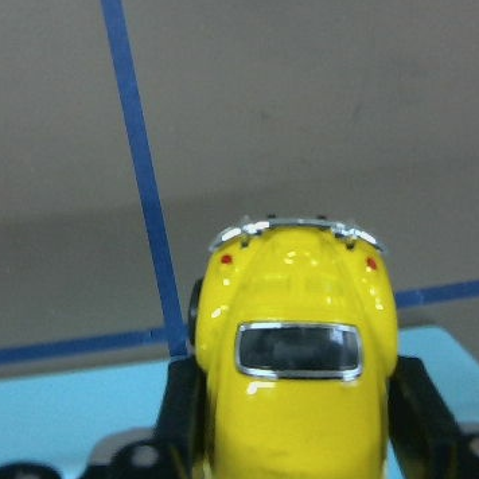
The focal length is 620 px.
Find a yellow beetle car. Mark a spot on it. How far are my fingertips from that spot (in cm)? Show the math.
Where the fingertips would meet: pixel (296, 396), depth ≈ 16.0 cm
Yellow beetle car: pixel (292, 307), depth ≈ 13.6 cm
Forward = object depth - fingertip depth = 13.6 - 16.0 = -2.4 cm
Right of the fingertips ≈ -0.2 cm
Down from the fingertips ≈ -2.8 cm
Straight-line distance = √(forward² + right² + down²) = √((-2.4)² + (-0.2)² + (-2.8)²) = 3.7 cm
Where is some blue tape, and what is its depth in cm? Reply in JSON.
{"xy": [136, 338], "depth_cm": 34.9}
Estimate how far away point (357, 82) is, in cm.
31.9
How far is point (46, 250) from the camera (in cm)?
33.8
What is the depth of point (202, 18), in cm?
31.2
